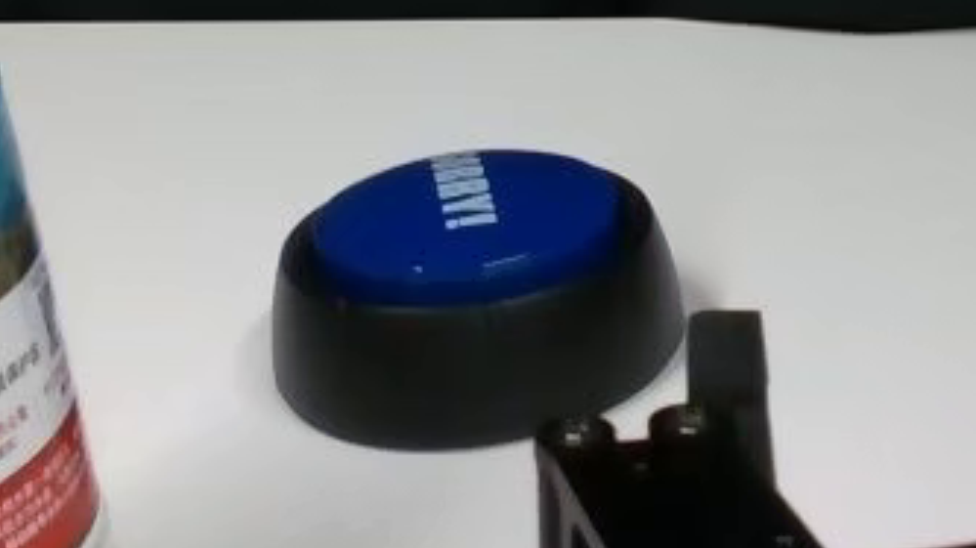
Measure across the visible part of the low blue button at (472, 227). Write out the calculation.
Actual span ≈ 6.2 cm
Edge pixels: (315, 244), (619, 213)
Span in the image = √((619 - 315)² + (244 - 213)²) = 306 px
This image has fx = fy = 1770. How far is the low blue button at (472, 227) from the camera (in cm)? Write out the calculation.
Distance = focal length × actual span / span in the image = 1770 × 6.2 / 306 = 35.9 cm
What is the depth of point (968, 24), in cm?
56.5
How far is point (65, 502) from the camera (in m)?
0.257
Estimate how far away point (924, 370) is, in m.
0.363
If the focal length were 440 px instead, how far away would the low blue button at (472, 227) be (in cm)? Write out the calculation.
Distance = focal length × actual span / span in the image = 440 × 6.2 / 306 = 8.9 cm
